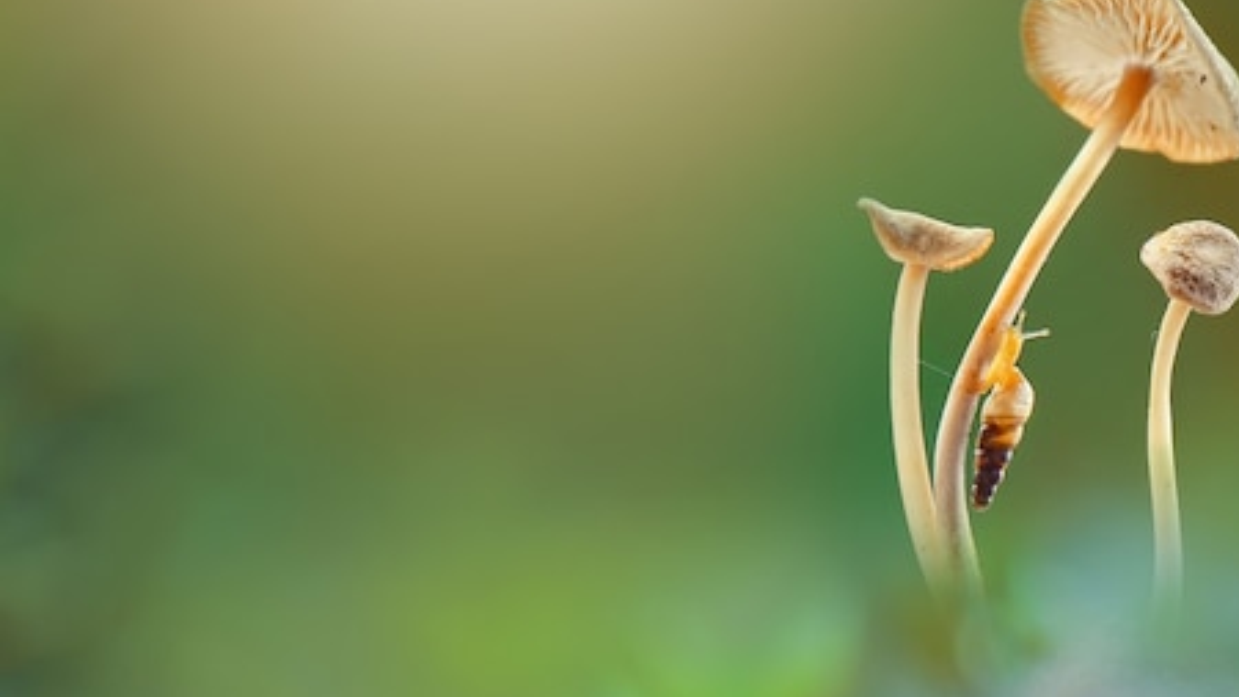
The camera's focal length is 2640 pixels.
From this vantage point, how far off is the cluster of mushroom located at (1196, 263) (mm)? Just the number.
180
How far do you reckon the tall mushroom located at (1121, 108) is from the cluster of mushroom located at (1196, 263) (mm)? Just the number.
12
Give the 3D distance separating the spot at pixel (1036, 106) and the curved mushroom stem located at (1000, 320). (Unit: mm) Just the number.
16
Depth to the curved mushroom stem located at (1000, 320), please. (Unit: mm) Just the number.
181
What's the depth of the tall mushroom located at (1121, 108) in this frame (mm)? Just the number.
181
Determine whether the spot at pixel (700, 626) is located at a distance greater than 300 millimeters from the camera. Return a boolean.
false
Estimate depth: the spot at pixel (1036, 106). (Unit: mm) Just the number.
185
